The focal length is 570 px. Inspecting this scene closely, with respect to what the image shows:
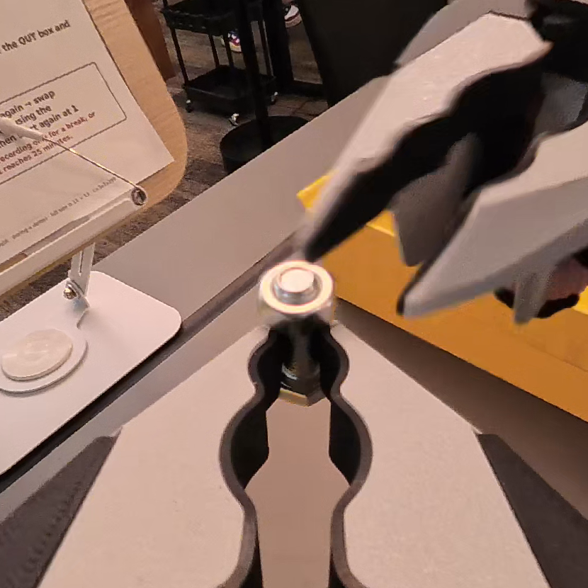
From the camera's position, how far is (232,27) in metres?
2.410

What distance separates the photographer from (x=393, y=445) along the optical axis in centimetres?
9.0

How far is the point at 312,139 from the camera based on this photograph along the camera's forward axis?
0.788 m

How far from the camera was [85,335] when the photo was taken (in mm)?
529

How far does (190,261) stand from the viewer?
23.96 inches

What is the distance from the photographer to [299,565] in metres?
0.331

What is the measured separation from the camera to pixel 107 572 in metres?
0.068
